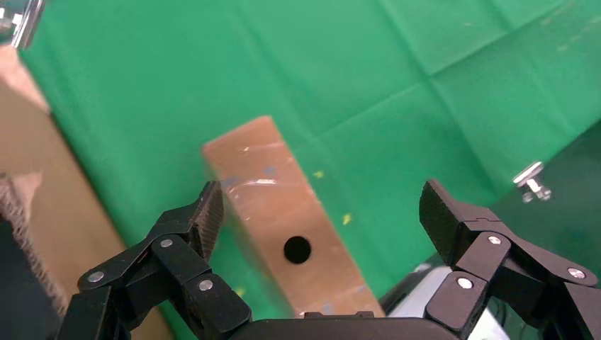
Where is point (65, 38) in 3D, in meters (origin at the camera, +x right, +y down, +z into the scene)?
(-0.288, -0.165, 0.373)

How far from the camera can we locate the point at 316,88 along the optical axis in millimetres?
473

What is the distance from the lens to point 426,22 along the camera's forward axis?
1.838 ft

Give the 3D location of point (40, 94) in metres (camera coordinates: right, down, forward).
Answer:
(-0.306, -0.093, 0.358)

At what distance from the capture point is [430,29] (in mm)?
561

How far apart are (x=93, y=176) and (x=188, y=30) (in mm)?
227

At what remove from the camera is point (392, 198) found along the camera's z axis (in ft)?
1.63

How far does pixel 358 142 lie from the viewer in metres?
0.49

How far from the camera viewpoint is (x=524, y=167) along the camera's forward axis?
23.14 inches

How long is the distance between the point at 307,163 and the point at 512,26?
1.772 feet

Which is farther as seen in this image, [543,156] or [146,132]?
[543,156]

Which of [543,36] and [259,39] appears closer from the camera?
[259,39]

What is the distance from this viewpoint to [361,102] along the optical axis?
1.636 feet

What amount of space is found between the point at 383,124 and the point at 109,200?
1.335ft

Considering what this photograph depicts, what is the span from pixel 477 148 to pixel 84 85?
2.032 ft

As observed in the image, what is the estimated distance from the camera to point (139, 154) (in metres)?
0.39

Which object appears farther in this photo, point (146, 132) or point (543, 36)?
point (543, 36)

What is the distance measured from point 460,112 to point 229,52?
0.41 meters

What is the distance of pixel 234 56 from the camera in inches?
17.20

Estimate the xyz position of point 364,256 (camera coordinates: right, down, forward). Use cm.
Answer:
(9.8, 12.8, 47.5)

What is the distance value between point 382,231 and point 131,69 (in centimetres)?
42.3
